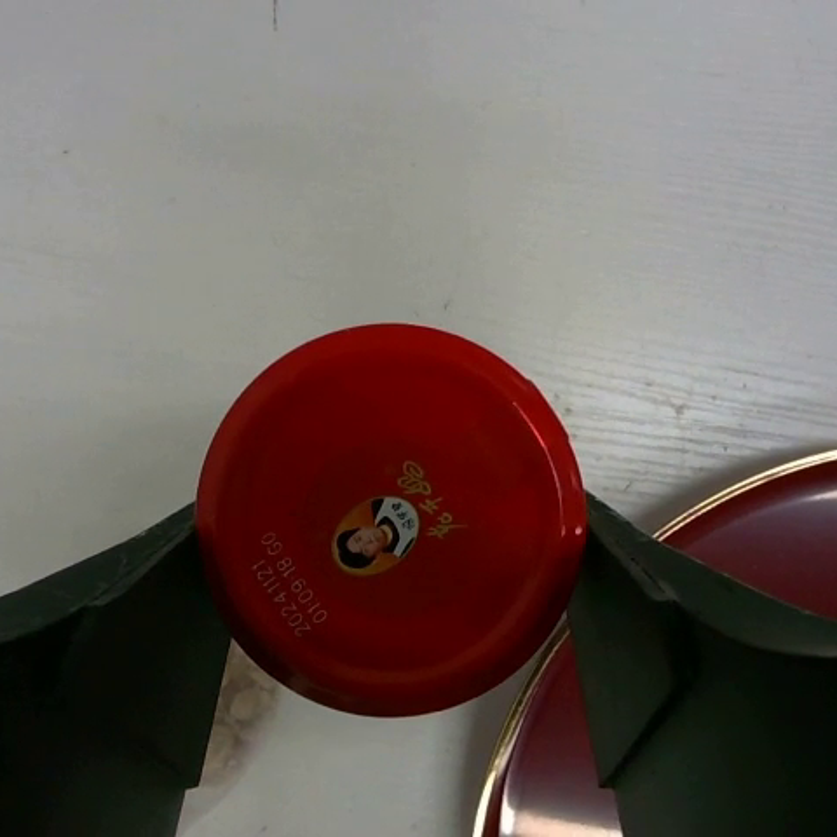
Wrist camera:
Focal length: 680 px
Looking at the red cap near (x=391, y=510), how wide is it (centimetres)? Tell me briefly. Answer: From the image, the width of the red cap near (x=391, y=510) is estimated at 6.5 cm.
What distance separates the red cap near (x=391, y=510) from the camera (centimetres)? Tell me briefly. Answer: The camera sees the red cap near (x=391, y=510) at a depth of 11.6 cm.
